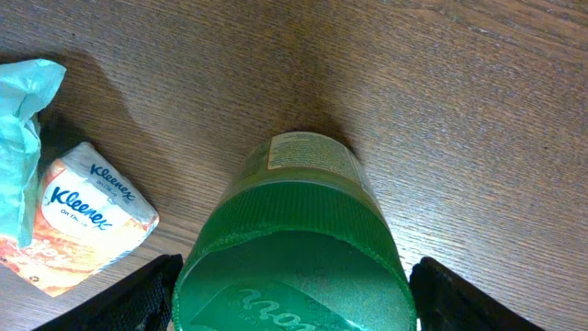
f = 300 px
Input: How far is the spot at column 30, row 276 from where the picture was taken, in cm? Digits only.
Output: 15
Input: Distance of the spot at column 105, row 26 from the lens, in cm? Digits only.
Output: 13
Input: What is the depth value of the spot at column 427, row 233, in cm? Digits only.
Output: 16
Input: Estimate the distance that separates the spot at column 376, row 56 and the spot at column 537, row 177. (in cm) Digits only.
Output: 10
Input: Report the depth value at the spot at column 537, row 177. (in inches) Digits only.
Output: 6
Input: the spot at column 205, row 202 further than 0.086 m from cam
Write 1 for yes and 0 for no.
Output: 1
